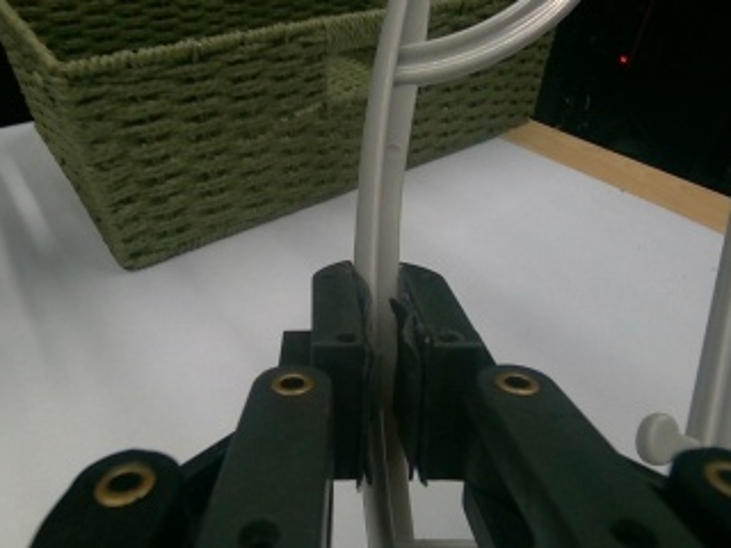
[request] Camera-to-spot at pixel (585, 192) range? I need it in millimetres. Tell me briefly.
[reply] Roughly 383 mm.
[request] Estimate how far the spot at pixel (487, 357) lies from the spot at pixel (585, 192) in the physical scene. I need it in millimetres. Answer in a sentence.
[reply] It comes to 346 mm.
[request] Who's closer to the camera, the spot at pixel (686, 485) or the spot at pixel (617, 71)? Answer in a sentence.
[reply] It looks like the spot at pixel (686, 485) is nearer.
